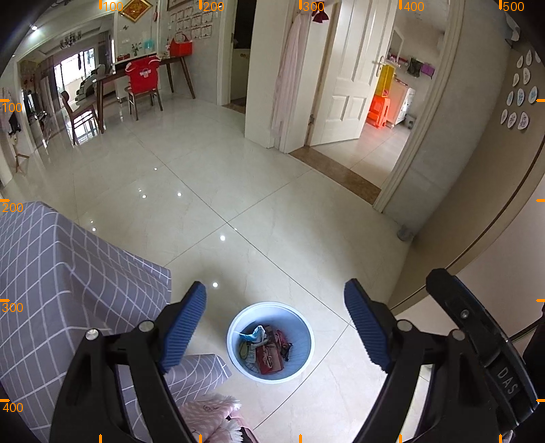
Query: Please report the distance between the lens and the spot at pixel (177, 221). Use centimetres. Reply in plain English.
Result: Roughly 105 centimetres from the viewpoint.
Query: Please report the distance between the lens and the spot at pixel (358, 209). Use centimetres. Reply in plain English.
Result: 129 centimetres.
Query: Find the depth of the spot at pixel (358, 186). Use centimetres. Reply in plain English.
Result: Close to 146 centimetres.
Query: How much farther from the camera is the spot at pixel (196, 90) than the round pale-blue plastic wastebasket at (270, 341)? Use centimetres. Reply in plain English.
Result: 165 centimetres, approximately.
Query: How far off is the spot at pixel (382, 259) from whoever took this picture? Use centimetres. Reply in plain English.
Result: I'd estimate 106 centimetres.
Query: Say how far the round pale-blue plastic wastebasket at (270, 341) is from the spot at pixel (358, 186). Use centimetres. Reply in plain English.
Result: Roughly 124 centimetres in a straight line.
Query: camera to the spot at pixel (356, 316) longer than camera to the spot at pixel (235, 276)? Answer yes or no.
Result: No
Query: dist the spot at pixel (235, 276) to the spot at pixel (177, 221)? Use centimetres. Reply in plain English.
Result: My estimate is 45 centimetres.
